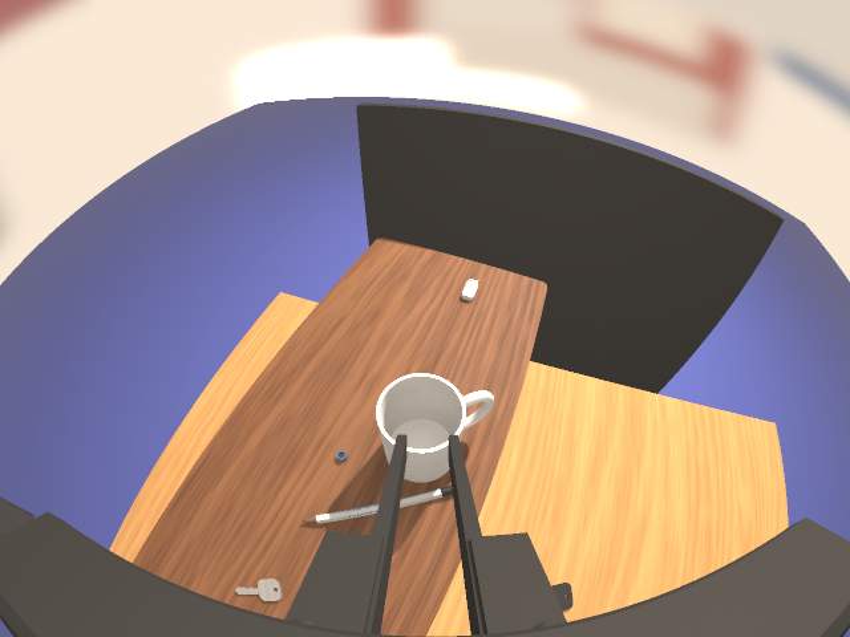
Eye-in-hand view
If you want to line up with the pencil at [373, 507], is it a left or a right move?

For the pencil at [373, 507], it's left.

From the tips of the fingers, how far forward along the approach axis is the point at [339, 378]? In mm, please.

Around 221 millimetres to go.

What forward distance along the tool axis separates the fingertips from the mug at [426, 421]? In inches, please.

7.3 inches or so.

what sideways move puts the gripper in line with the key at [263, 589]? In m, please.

It comes to 0.144 metres to the left.

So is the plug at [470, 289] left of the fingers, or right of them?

Right, that's it.

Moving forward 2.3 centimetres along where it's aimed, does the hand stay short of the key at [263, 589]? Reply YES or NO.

YES

